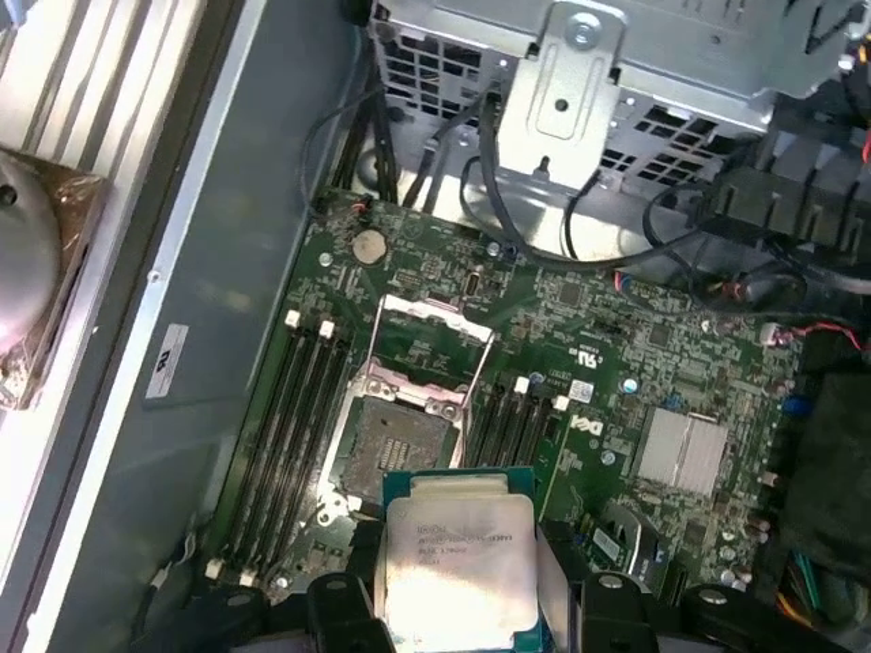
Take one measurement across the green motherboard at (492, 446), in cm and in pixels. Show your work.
Actual size ≈ 30.1 cm
Edges: (259, 375), (747, 524)
Apparent size = √((747 - 259)² + (524 - 375)²) = 510 px
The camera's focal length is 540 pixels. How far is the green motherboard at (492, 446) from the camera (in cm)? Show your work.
Depth = focal length × actual size / apparent size = 540 × 30.1 / 510 = 31.9 cm
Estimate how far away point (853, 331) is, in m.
0.287
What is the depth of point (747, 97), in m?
0.247
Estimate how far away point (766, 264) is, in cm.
30.5
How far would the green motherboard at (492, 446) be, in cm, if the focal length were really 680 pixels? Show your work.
Depth = focal length × actual size / apparent size = 680 × 30.1 / 510 = 40.1 cm
